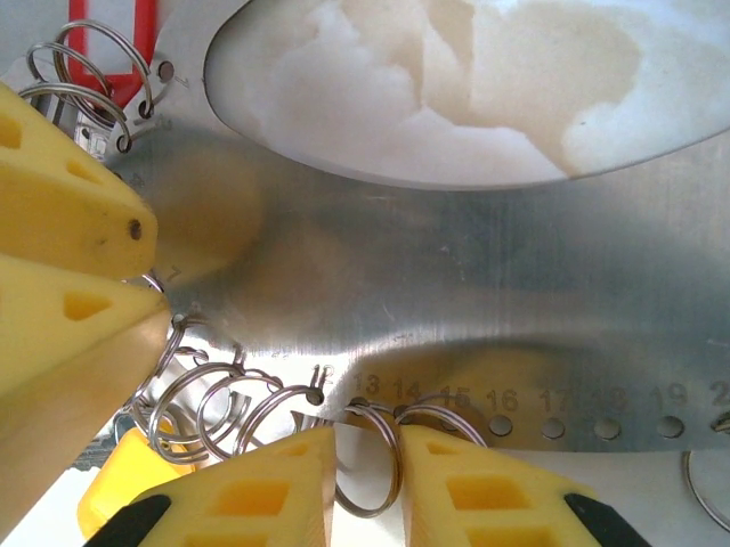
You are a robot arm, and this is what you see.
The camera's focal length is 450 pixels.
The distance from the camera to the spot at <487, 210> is 87 millimetres.
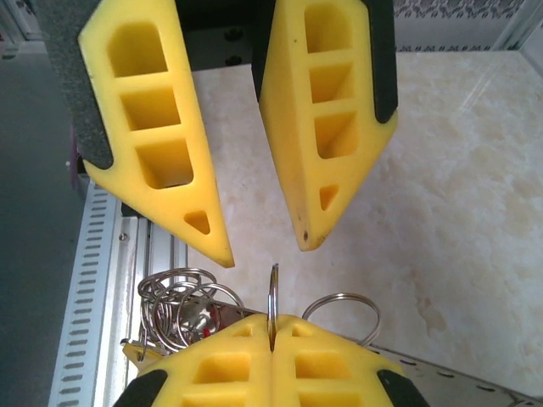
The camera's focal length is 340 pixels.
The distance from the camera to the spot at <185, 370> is 64 millimetres.
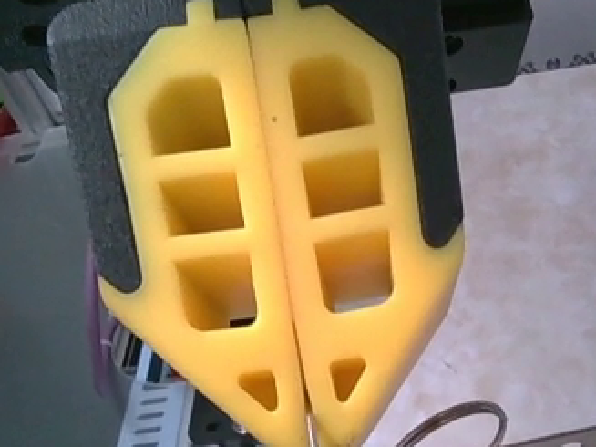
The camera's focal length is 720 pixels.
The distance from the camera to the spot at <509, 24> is 141 millimetres.
